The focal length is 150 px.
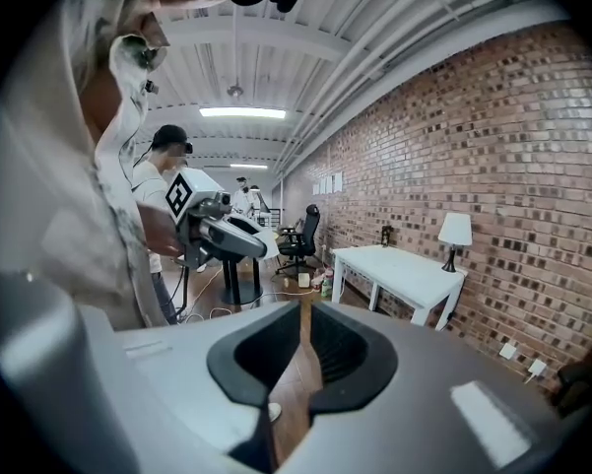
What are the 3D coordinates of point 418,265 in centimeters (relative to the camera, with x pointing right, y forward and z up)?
(78.0, 78.1, -19.5)

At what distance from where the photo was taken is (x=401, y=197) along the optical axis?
1.096 m

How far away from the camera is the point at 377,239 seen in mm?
1411

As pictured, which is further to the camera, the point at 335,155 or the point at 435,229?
the point at 335,155

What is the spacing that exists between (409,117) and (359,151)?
748 millimetres

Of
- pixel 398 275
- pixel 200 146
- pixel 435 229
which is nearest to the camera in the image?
pixel 398 275

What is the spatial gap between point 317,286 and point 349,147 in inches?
75.71

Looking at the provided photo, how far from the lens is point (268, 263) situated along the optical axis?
2.739 m

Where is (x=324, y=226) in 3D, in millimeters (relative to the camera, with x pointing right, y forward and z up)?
(507, 2606, 192)

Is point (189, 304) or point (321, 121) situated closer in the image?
point (189, 304)

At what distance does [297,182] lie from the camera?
4.169 meters

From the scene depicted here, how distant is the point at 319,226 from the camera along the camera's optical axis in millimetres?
2813

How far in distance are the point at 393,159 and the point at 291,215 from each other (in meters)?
3.901

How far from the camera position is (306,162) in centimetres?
338.8

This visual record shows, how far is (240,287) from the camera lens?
188.7cm

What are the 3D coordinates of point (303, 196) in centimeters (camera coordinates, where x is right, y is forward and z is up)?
(19.4, 366.8, 102.0)

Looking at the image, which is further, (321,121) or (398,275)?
(321,121)

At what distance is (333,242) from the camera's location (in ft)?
7.625

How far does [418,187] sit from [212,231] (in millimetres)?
1359

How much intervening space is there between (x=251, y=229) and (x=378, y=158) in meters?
1.604

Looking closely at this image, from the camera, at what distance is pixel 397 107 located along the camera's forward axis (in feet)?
3.072

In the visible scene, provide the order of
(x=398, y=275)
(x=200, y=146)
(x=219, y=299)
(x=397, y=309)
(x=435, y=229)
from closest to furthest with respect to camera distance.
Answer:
(x=398, y=275), (x=435, y=229), (x=397, y=309), (x=219, y=299), (x=200, y=146)

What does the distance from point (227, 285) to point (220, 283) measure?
9.26 inches
